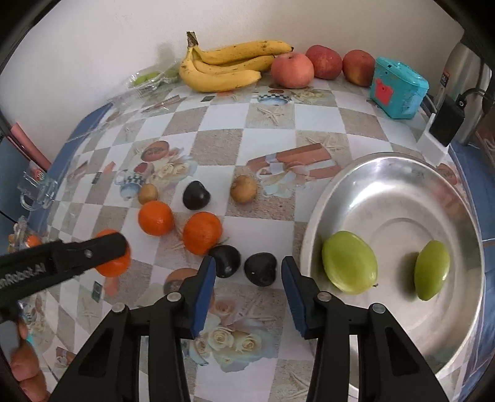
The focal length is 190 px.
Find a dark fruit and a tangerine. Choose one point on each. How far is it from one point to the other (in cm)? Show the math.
Dark fruit: at (227, 257), depth ≈ 14.4 cm
Tangerine: at (155, 216), depth ≈ 16.1 cm
Offset across the image ≈ 7.6 cm
Depth offset = 16.1 - 14.4 = 1.7 cm
Distance = sqrt(offset across the image^2 + depth offset^2) = sqrt(7.6^2 + 1.7^2) = 7.8 cm
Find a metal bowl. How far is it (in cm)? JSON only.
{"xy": [389, 198], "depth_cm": 15.6}
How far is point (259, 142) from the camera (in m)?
0.21
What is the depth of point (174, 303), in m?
0.07
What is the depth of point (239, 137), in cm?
22.3
